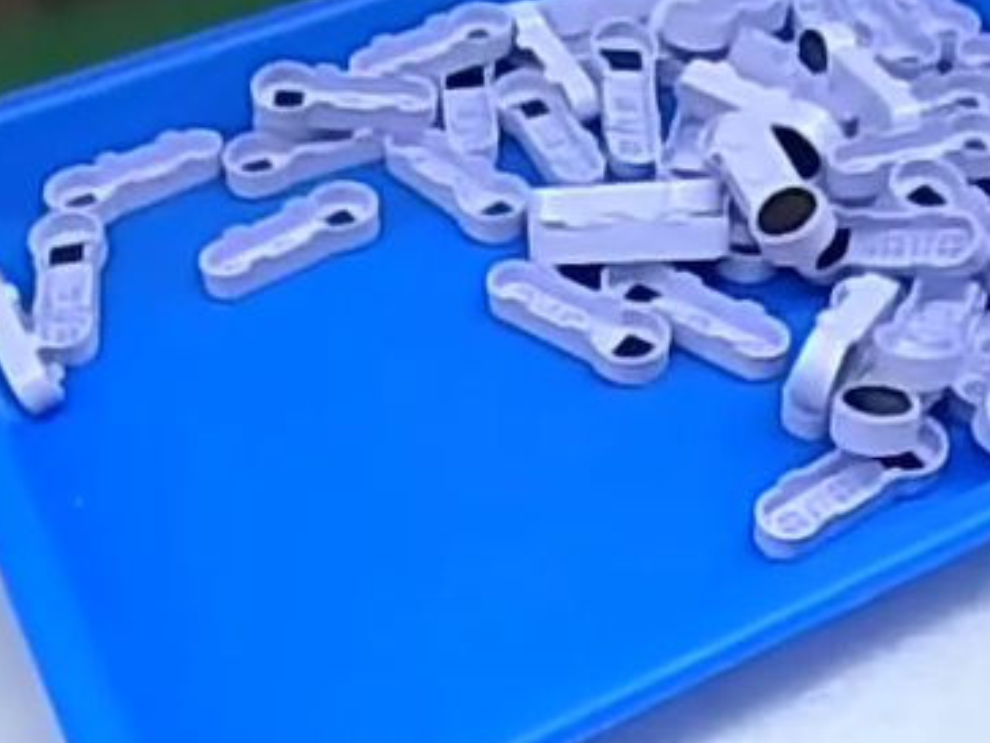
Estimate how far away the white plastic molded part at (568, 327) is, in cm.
42.7
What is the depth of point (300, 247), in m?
0.448
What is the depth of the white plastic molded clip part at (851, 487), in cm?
38.5
